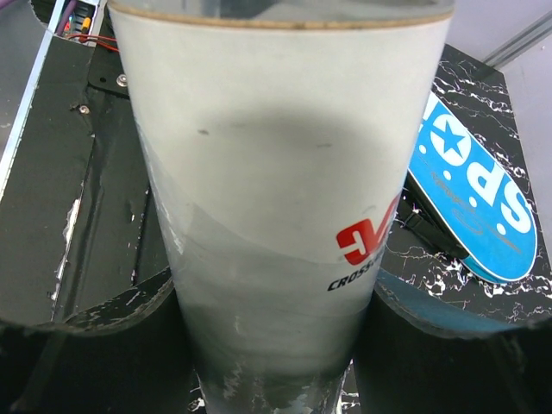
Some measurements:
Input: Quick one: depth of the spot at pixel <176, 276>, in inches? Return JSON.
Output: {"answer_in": 3.1}
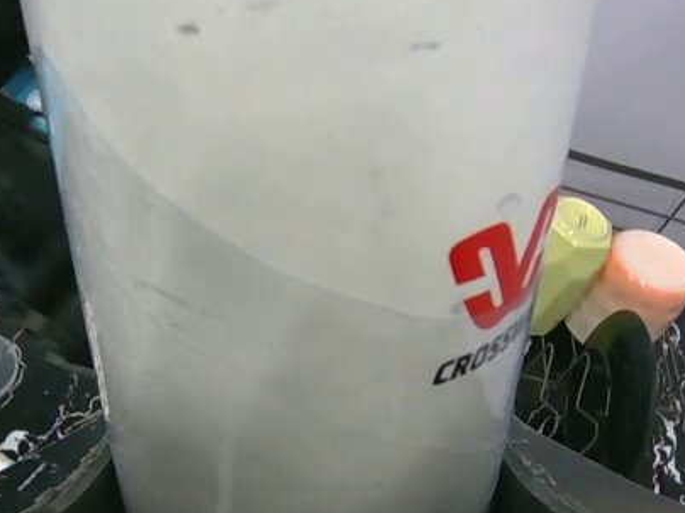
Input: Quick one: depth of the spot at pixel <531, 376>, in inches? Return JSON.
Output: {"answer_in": 23.5}
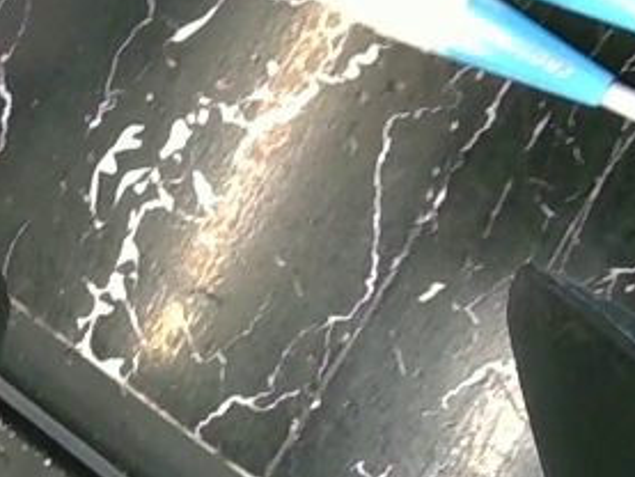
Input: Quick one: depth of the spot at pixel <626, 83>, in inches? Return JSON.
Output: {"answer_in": 10.2}
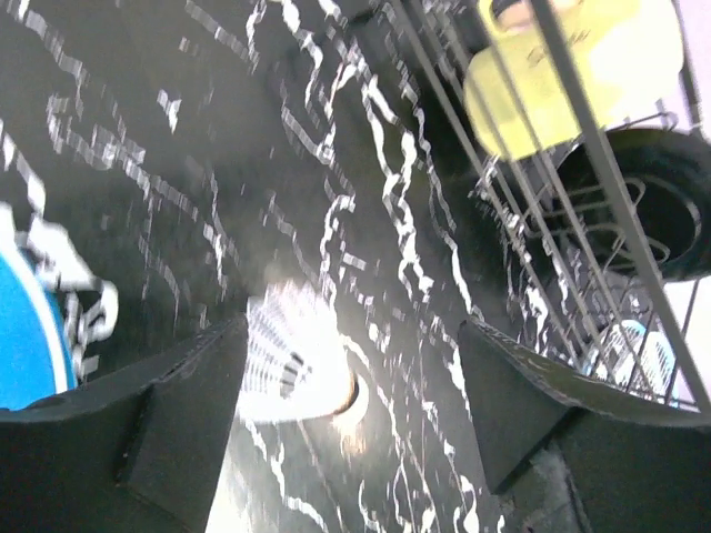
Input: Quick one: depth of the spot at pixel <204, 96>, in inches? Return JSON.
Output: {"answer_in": 8.5}
